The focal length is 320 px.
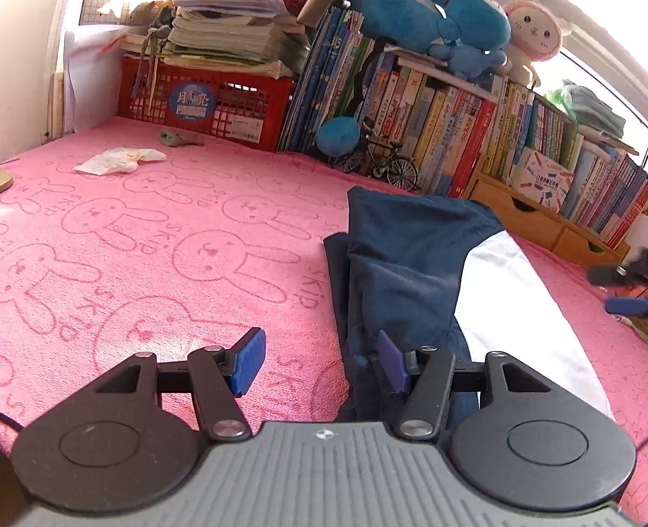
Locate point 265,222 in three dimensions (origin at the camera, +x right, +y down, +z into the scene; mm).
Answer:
(-58, -41, 313)

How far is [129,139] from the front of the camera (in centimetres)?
41.2

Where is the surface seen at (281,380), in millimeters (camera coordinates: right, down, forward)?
(-24, 67, 172)

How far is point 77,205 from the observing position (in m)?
0.241

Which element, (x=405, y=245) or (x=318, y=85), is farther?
(x=318, y=85)

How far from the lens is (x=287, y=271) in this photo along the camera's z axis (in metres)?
0.260

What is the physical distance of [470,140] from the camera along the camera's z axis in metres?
0.508

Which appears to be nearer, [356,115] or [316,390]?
[316,390]

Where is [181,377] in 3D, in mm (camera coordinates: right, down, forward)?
(-43, 34, 84)

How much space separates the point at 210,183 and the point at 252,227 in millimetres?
107

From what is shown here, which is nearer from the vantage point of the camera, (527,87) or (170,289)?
(170,289)

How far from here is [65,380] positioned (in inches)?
4.69

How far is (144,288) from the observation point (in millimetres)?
193

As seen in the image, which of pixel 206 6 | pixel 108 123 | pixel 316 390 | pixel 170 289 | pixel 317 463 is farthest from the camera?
pixel 108 123

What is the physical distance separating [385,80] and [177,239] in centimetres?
44.4

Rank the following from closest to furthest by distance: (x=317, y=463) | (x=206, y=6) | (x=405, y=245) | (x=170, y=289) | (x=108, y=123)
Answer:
(x=317, y=463) → (x=170, y=289) → (x=405, y=245) → (x=206, y=6) → (x=108, y=123)

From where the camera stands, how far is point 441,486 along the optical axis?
0.141 ft

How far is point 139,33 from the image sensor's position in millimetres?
426

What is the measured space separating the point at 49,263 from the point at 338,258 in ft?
0.782

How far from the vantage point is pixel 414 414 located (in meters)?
0.064

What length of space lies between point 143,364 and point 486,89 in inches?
25.77

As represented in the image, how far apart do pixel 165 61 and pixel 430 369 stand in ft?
1.781

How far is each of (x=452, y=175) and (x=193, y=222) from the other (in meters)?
0.475
